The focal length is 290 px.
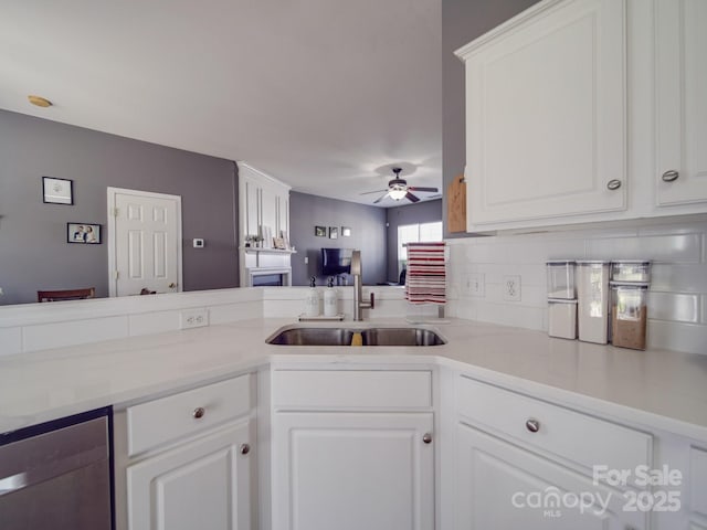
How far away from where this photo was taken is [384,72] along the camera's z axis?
2398 mm

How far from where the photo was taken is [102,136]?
11.4ft

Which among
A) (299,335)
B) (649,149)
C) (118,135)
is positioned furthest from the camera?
(118,135)

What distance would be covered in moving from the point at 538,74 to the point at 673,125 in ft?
1.39

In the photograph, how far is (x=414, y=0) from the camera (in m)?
1.70

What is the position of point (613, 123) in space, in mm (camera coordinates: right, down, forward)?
(747, -408, 844)

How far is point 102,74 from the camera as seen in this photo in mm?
2408

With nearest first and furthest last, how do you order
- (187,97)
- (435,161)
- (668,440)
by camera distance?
(668,440)
(187,97)
(435,161)

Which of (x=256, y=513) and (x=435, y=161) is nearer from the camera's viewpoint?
(x=256, y=513)

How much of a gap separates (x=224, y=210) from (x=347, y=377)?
4.13 meters

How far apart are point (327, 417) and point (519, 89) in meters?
1.33

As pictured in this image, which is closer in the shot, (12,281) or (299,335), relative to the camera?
(299,335)

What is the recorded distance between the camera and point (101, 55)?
2.18m

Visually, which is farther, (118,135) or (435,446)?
(118,135)

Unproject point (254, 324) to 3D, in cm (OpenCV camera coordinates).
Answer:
(-51, 31, 153)

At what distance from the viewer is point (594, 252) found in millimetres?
1136

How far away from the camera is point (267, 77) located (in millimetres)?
2457

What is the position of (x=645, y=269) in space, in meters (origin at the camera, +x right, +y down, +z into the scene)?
(0.97, 0.02, 0.97)

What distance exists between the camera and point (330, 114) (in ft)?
10.1

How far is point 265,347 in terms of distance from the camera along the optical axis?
112 centimetres

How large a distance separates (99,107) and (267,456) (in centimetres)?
365

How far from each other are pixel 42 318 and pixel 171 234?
125 inches

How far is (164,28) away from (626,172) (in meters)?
2.63
